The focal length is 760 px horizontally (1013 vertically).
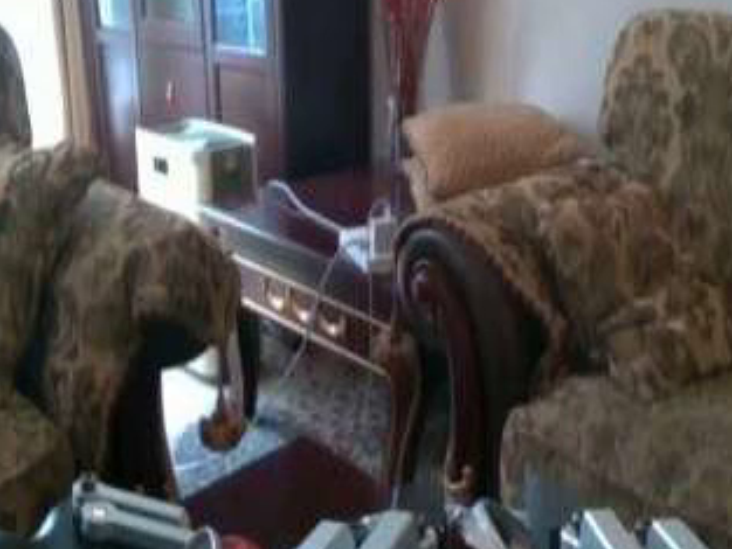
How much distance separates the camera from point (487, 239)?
1475 mm

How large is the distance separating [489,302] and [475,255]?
74 millimetres

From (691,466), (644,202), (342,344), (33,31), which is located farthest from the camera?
(33,31)

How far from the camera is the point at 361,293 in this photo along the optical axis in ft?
6.024

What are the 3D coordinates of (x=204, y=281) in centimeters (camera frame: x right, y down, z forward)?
(-30.3, 0.8, 148.5)

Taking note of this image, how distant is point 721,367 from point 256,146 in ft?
5.284

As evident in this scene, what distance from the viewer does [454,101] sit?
2623mm

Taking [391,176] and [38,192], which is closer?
[38,192]

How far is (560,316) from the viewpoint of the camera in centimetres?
145.3

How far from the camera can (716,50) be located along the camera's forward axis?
1.642 m

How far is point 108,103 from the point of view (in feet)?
12.421

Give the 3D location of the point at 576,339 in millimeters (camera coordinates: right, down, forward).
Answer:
(416, 95, 1463)

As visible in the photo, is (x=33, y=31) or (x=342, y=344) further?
(x=33, y=31)

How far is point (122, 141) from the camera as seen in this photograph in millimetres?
3680

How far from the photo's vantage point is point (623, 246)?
4.877ft

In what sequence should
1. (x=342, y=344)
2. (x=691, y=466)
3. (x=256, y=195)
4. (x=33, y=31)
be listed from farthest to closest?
(x=33, y=31), (x=256, y=195), (x=342, y=344), (x=691, y=466)

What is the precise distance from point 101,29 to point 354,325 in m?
2.323

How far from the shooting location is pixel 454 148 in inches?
78.90

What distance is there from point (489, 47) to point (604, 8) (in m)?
0.435

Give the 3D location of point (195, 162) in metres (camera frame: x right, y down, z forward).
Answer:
(-0.529, -0.268, 2.444)

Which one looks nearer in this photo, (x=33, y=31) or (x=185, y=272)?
(x=185, y=272)

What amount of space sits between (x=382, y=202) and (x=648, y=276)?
1003mm

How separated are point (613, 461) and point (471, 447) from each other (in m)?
0.344
